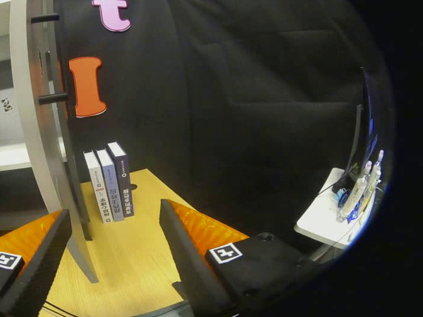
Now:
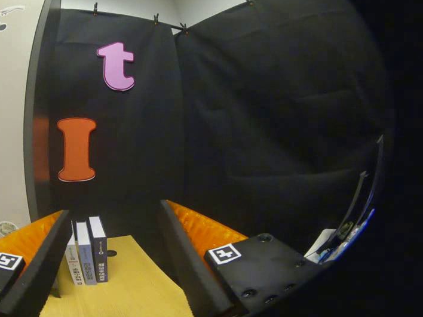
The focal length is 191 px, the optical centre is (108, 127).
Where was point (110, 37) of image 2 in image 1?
out of view
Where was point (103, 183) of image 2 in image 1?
[114, 115]
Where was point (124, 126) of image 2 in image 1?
[127, 63]
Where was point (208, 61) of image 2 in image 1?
[197, 3]
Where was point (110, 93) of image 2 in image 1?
[109, 34]
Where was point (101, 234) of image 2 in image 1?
[122, 154]
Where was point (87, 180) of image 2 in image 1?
[99, 114]
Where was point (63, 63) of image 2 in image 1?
[61, 13]
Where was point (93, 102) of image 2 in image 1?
[95, 42]
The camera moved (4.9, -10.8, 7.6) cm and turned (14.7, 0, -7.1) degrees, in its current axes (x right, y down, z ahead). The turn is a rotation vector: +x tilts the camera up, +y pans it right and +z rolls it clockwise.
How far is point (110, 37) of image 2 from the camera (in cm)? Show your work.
In image 1: out of view, so can't triangulate
Depth ~ 93.3 cm
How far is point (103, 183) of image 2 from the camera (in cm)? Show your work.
In image 1: (114, 115)
Lens distortion: too large to triangulate
Depth ~ 84.1 cm
